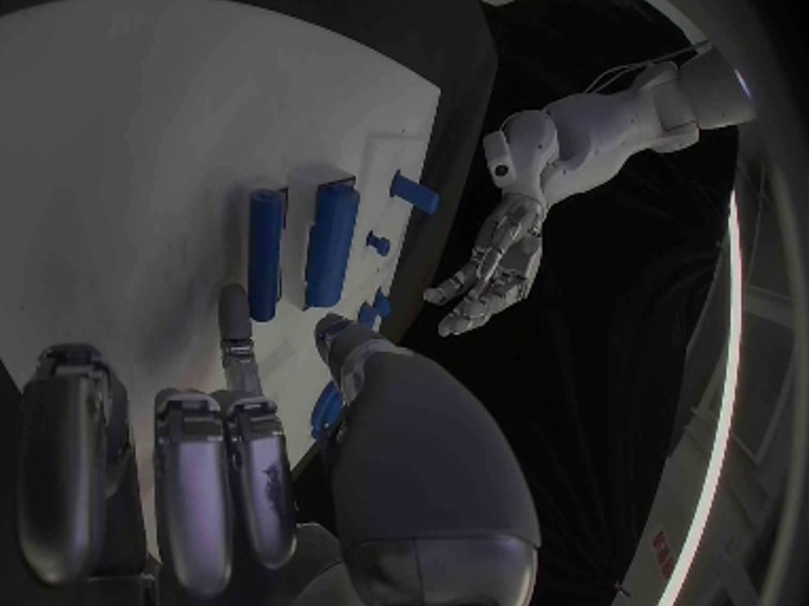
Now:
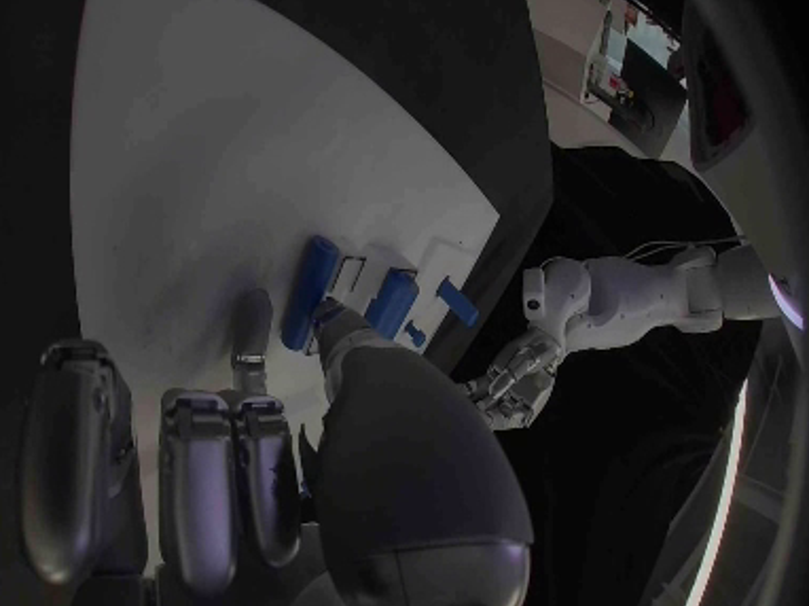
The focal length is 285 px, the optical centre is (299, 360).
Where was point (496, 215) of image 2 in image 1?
[436, 89]
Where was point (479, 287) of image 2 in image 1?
[440, 172]
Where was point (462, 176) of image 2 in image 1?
[382, 61]
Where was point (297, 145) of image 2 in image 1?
[166, 108]
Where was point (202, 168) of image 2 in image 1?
[71, 187]
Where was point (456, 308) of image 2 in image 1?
[418, 202]
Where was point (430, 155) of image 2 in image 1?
[335, 51]
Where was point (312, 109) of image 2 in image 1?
[169, 63]
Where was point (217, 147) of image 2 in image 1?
[78, 158]
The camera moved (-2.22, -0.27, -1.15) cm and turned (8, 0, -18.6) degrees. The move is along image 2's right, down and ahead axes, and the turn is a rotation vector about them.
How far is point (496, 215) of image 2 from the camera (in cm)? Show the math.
Same point in image 1: (436, 89)
Lens distortion: too large to triangulate
Depth by eye ≈ 27.5 cm
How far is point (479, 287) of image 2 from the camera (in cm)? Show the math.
Same point in image 1: (440, 172)
Lens distortion: too large to triangulate
Depth by eye ≈ 40.4 cm
